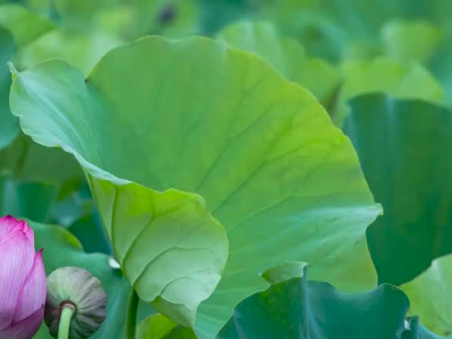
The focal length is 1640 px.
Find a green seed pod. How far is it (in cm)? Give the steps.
Pixel: (78, 298)
Endpoints: (67, 266), (84, 338)
Size in the image = √((84 − 67)² + (338 − 266)²) = 74 px
Real size ≈ 7.5 cm
Distance from the camera = focal length × real size / size in the image = 1640 × 7.5 / 74 = 166.2 cm
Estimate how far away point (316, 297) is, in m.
1.775
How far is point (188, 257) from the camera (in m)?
1.649
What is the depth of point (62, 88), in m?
1.810
